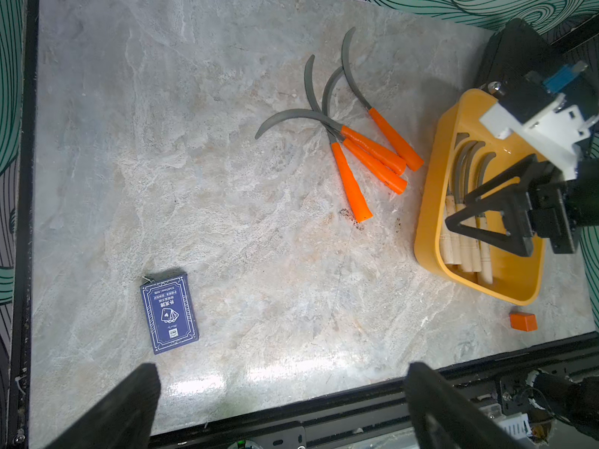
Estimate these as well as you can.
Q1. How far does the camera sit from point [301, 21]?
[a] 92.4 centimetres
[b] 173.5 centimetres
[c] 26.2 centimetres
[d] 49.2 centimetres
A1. d

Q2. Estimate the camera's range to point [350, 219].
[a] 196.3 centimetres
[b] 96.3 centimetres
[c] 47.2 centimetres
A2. c

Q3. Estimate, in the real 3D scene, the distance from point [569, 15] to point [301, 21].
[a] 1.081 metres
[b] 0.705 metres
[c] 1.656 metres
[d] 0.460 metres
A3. b

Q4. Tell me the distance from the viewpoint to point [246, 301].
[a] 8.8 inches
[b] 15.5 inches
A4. b

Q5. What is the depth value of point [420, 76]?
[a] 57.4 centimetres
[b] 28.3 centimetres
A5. a

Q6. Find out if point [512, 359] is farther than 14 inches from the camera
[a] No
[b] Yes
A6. b

